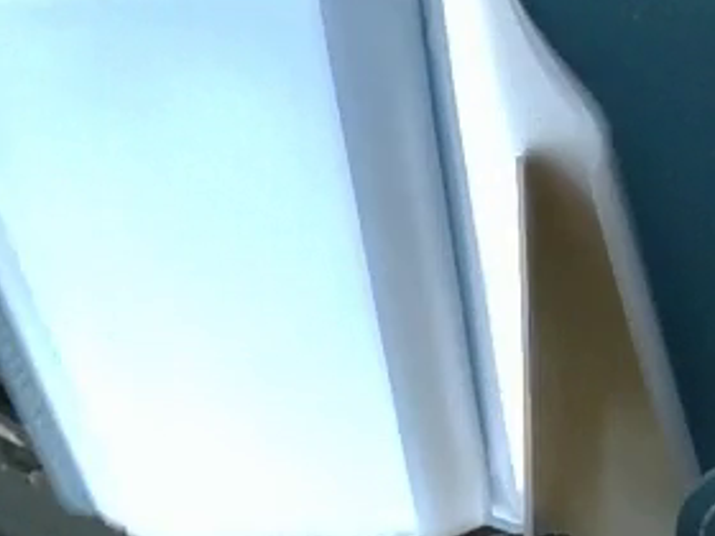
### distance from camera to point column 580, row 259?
140 millimetres

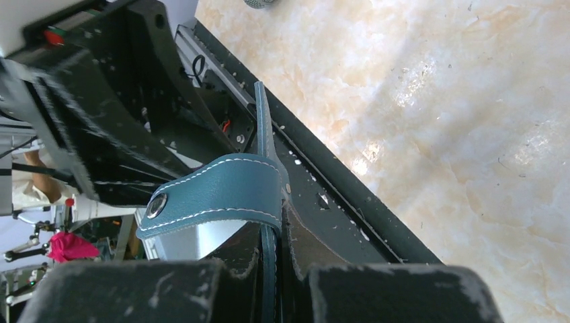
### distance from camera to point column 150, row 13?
154 millimetres

